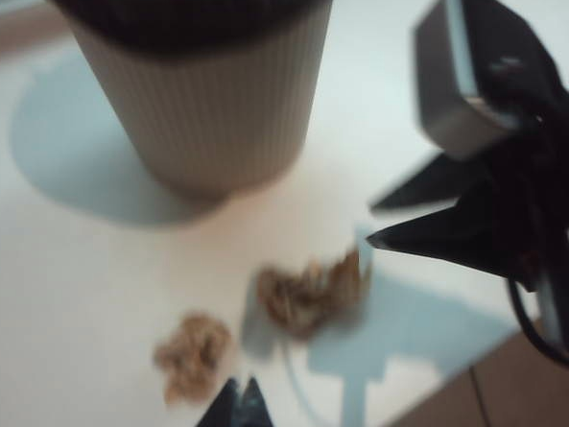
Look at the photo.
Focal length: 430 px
Q: Is the wads at (193, 352) less than 600 mm out from the lens? Reply YES or NO.
A: YES
Q: Given the point at (379, 93) and the point at (158, 311), return the one farther from the camera.
A: point at (379, 93)
Q: Range to the point at (340, 44)? Report lengths in mm. Number only.
A: 598
Q: Depth comparison between the point at (249, 65) and the point at (76, 156): which is farther?
A: point at (76, 156)
Q: Give the 3D distance separating the wads at (193, 352) and the point at (208, 267). Report lengths in mm. Number only.
A: 95
Q: Report the depth value at the point at (208, 267). Report lengths in mm. Number only.
A: 410
